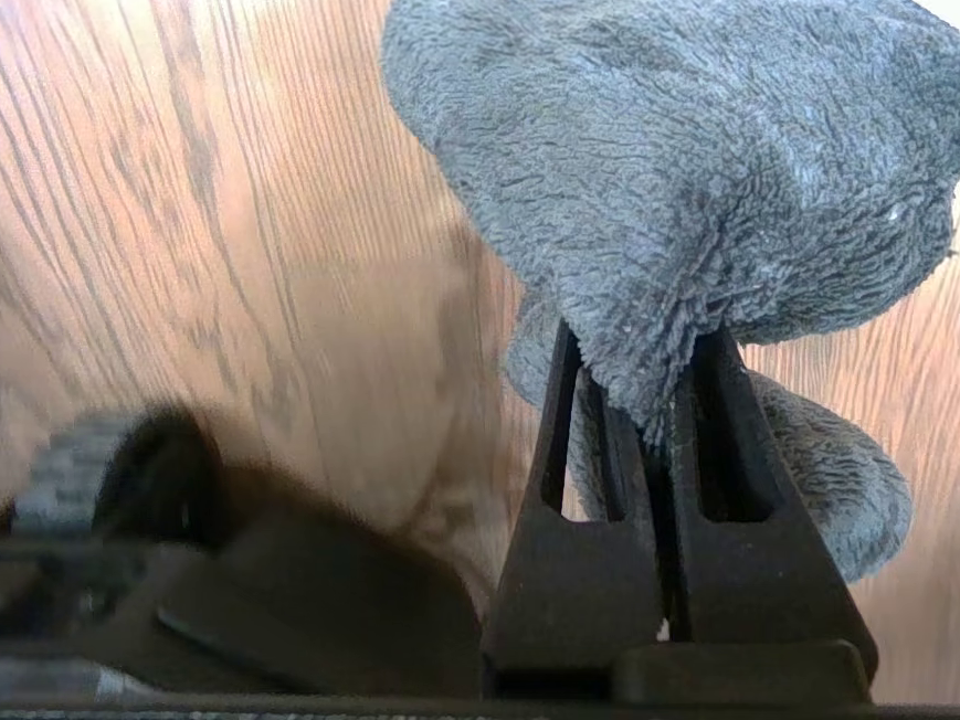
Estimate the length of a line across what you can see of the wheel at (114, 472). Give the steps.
Physical span ≈ 12.6 cm
Endpoints: (32, 469), (219, 478)
Span in pixels = √((219 - 32)² + (478 - 469)²) = 187 px
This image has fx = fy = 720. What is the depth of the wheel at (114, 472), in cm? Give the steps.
Depth = focal length · physical span / span in pixels = 720 · 12.6 / 187 = 48.5 cm
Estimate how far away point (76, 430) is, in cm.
46.9
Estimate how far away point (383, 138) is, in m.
0.45
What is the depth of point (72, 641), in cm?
32.6
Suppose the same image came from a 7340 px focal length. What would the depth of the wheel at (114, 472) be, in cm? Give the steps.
Depth = focal length · physical span / span in pixels = 7340 · 12.6 / 187 = 494.6 cm
